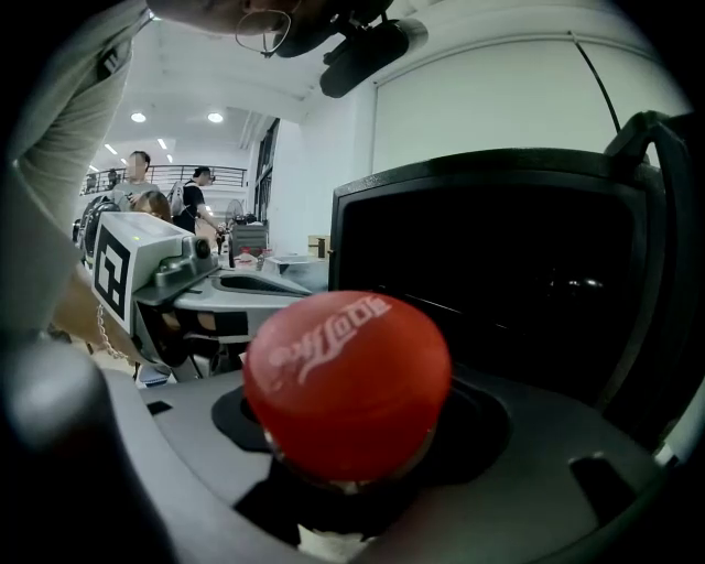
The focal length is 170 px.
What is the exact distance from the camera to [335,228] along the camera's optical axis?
0.863ft

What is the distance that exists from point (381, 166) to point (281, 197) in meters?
1.846

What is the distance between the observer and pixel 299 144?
1835 millimetres

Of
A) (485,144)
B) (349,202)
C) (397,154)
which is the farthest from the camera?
(397,154)

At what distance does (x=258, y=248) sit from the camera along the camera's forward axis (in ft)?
6.764

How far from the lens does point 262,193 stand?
4.364 meters

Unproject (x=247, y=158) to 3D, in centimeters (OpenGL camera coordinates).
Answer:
(-443.5, 500.1, -529.7)

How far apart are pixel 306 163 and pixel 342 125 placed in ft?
2.277

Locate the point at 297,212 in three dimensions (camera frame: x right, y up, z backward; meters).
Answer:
(-0.726, 0.858, -1.993)

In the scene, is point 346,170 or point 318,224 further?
point 318,224

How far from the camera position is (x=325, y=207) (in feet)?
5.068

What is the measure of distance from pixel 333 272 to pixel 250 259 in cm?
188.6

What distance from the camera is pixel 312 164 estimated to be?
5.376 feet

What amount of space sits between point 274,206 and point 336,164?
180.2cm

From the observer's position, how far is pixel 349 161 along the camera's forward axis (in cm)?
121.2

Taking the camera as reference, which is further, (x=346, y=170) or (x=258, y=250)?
(x=258, y=250)

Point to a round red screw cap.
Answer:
(347, 380)

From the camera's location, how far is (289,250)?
2.320m
